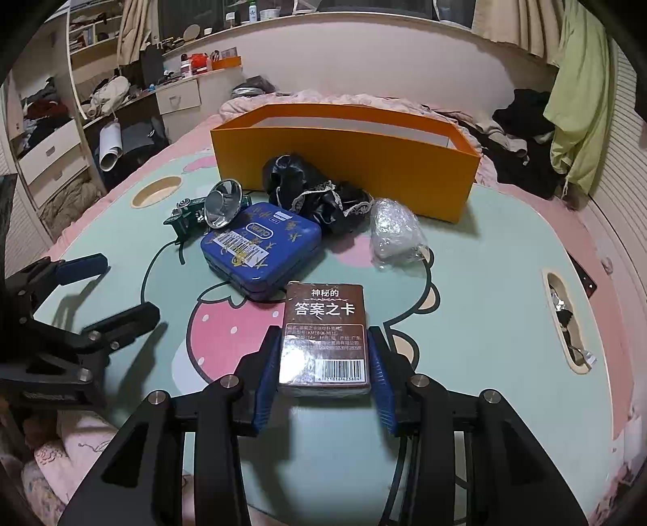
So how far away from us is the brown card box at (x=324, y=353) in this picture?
103 mm

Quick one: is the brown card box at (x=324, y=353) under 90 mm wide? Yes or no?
yes

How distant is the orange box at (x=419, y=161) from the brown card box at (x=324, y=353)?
151 mm

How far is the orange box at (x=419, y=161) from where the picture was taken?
164 mm

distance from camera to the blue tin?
146 mm

